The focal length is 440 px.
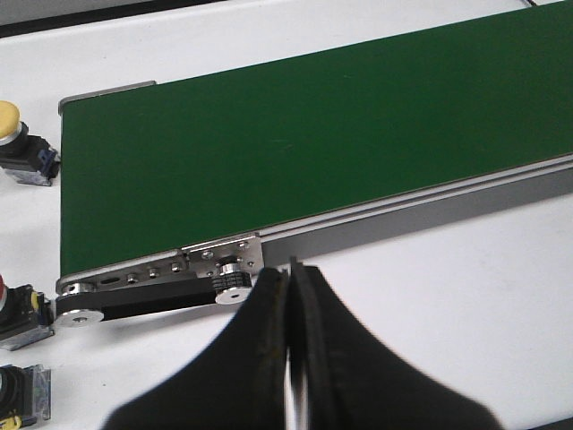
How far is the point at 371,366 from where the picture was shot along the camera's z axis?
6.5 cm

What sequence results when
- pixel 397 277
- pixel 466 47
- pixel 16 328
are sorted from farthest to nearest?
pixel 466 47 → pixel 397 277 → pixel 16 328

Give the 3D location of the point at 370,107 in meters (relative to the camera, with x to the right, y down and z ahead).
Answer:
(0.065, -0.069, 0.343)

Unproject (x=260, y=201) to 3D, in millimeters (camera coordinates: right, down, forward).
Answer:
(-19, 4, 303)

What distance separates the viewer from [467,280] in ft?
1.130

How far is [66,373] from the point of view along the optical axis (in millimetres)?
318

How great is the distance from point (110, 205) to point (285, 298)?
0.240 meters

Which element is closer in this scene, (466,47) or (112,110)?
(112,110)

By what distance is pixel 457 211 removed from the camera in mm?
359

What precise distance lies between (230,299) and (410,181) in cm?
15.1

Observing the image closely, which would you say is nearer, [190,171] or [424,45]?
[190,171]

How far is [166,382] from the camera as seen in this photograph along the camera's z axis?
0.061 meters

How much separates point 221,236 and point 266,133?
0.091m

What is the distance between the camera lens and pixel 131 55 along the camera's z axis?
0.480 meters

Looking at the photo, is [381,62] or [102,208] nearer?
[102,208]

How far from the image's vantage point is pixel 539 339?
32.0 centimetres

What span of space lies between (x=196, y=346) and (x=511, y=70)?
0.328 metres

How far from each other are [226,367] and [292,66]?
0.330 m

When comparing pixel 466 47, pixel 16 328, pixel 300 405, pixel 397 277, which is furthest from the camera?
pixel 466 47

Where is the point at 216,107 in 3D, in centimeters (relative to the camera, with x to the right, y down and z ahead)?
(-5.6, -7.0, 34.7)

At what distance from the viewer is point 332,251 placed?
35.8 centimetres

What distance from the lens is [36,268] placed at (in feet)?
1.174

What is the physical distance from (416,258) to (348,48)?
18.4 cm
